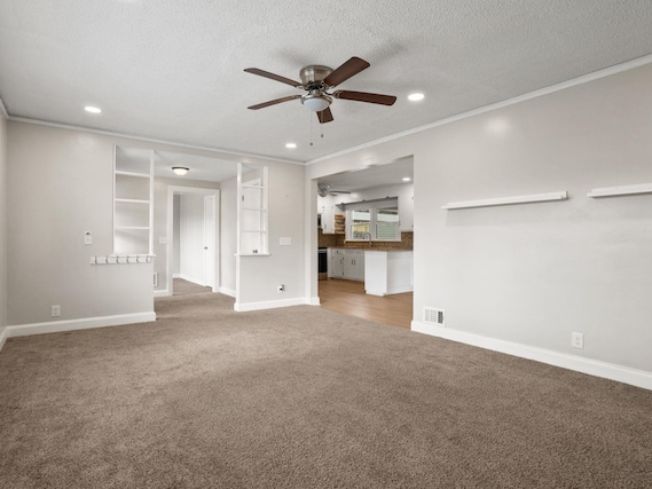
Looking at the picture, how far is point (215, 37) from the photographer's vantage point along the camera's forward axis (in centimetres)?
248

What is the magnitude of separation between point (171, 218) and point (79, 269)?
299 centimetres

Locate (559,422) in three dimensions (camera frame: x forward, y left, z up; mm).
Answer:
(2177, -1429, -1085)

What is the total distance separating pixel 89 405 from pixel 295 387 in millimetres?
1372

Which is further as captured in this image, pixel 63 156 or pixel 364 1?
pixel 63 156

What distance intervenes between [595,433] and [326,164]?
193 inches

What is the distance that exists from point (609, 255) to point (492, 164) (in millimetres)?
1349

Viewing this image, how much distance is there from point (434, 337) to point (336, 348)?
4.08 ft

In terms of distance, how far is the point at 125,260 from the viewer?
15.7ft

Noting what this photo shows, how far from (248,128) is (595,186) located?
3.70 metres

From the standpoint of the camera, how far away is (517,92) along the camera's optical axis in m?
3.35

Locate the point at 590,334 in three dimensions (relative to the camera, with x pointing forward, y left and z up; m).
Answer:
(2.98, -2.22, -0.76)

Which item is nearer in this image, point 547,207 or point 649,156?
point 649,156

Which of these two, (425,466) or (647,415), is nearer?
(425,466)

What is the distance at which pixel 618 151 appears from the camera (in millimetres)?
2839

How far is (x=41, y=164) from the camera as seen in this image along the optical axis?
4270mm

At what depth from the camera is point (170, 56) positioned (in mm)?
2734

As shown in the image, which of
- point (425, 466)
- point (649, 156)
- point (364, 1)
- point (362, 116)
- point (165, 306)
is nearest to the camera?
point (425, 466)

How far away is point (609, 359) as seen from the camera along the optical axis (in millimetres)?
2886

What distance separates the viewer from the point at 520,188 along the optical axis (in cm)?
346

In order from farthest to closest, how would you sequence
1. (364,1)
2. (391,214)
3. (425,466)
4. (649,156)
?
(391,214) > (649,156) > (364,1) > (425,466)

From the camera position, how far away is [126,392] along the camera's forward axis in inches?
103

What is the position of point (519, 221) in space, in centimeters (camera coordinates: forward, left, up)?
(347, -188, 22)
